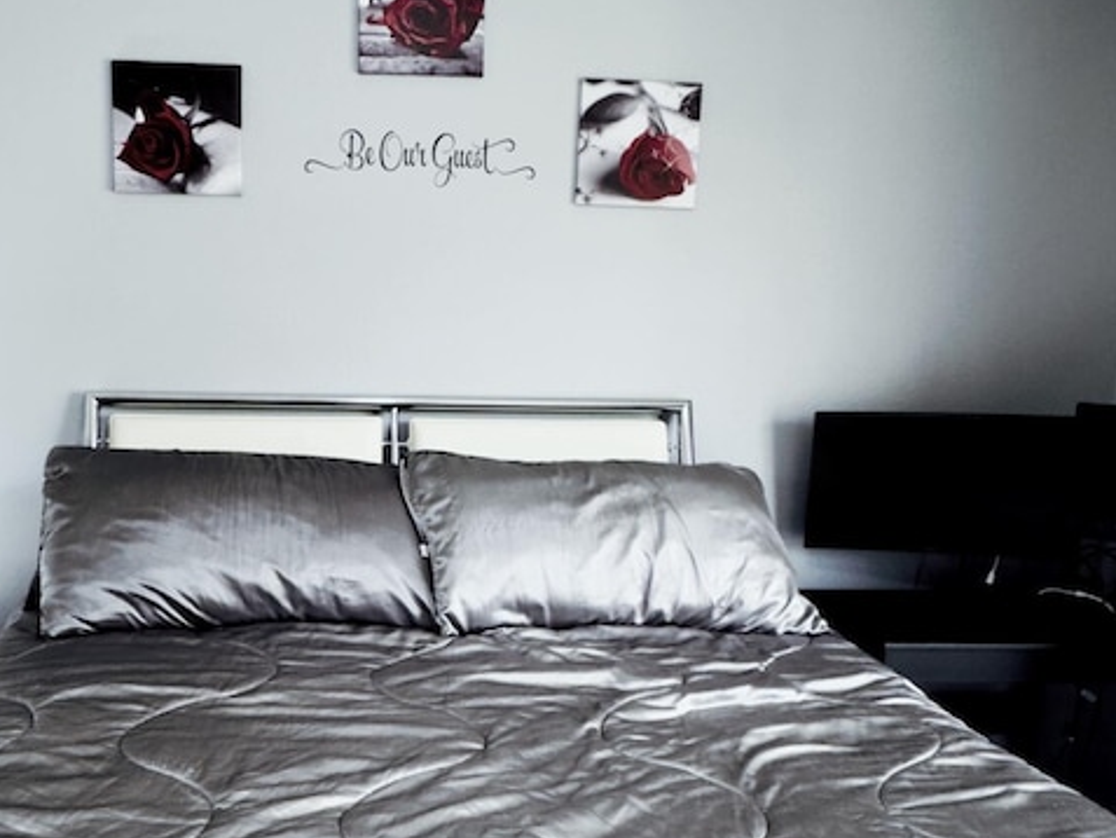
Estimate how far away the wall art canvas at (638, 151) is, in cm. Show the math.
Endpoints: (575, 143), (699, 143)
Actual size ≈ 29.7 cm
Apparent size = 699 − 575 = 124 px
Focal length ≈ 1160 px
Distance from the camera = focal length × actual size ÷ apparent size = 1160 × 29.7 ÷ 124 = 277.8 cm
